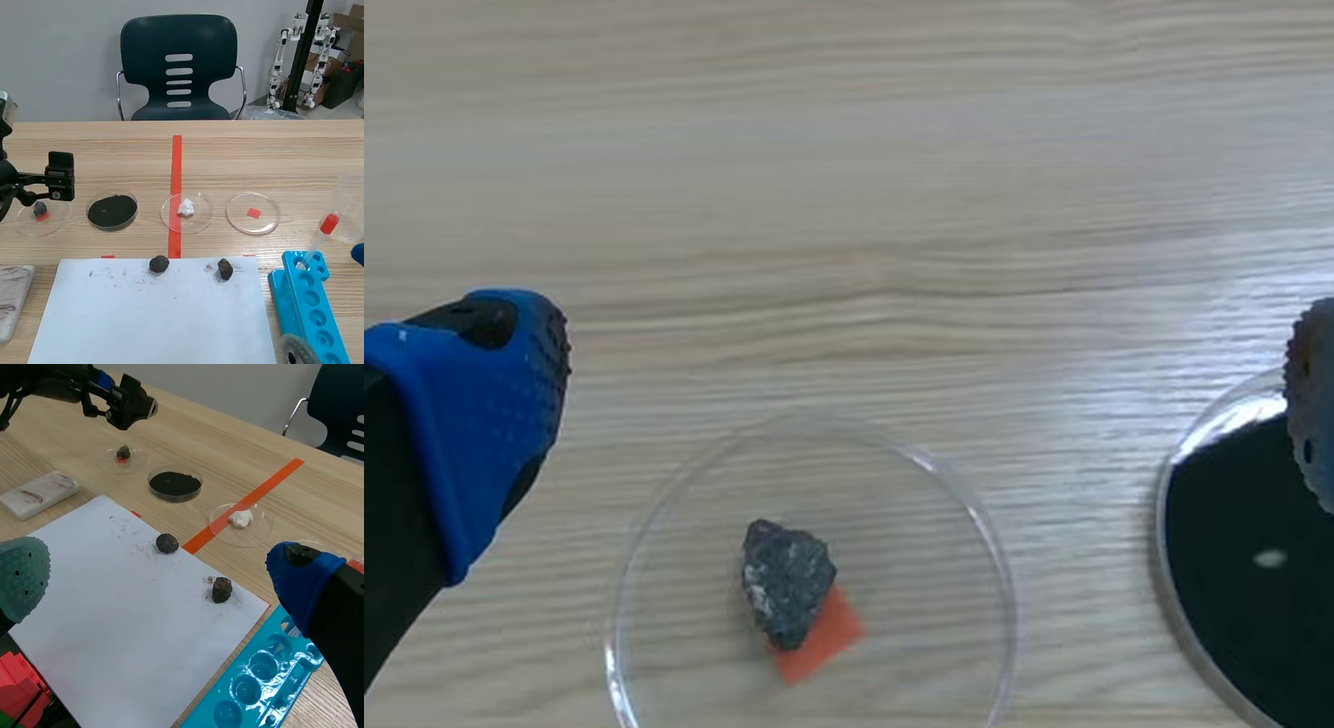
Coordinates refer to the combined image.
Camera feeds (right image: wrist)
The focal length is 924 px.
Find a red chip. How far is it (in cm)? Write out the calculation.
Position in the image: (823, 642)
Edges: (787, 681), (851, 605)
Size in the image = sqrt((851 - 787)**2 + (681 - 605)**2) = 99 px
Real size ~ 2.2 cm
Depth = focal length * real size / size in the image = 924 * 2.2 / 99 = 20.5 cm
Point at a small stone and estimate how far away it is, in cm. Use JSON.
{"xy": [786, 579], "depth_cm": 19.8}
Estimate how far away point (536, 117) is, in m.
0.29
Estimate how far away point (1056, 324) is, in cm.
24.2
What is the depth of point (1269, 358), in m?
0.23
